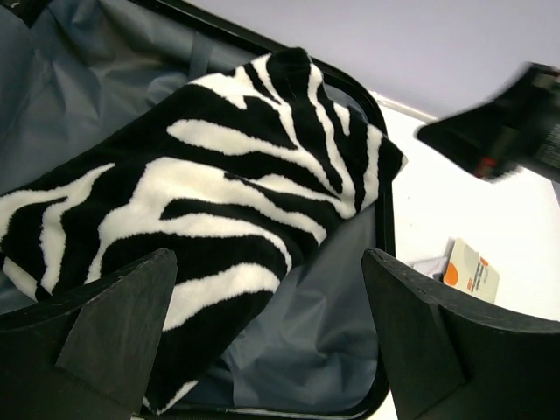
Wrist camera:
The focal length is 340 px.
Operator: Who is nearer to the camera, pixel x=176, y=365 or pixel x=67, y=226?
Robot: pixel x=176, y=365
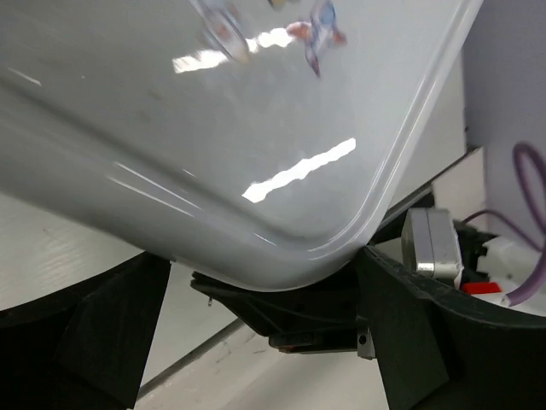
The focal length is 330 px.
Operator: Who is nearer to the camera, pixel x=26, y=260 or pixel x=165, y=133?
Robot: pixel x=165, y=133
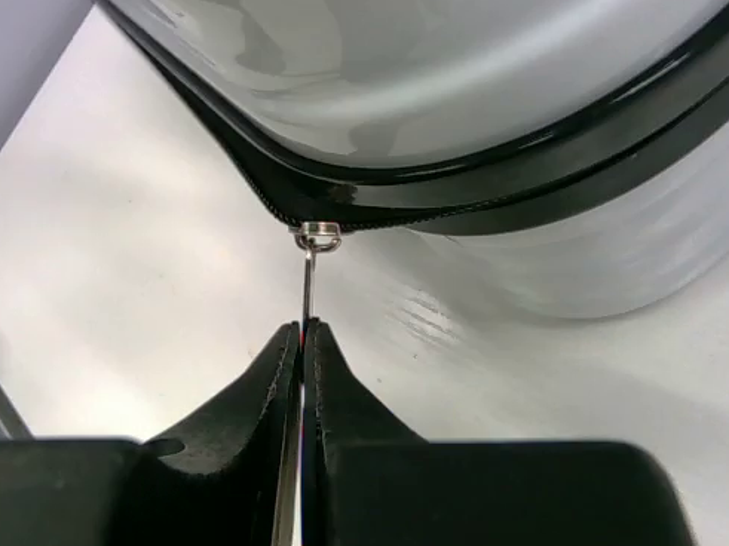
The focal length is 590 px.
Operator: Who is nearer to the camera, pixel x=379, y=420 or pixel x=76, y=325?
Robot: pixel x=379, y=420
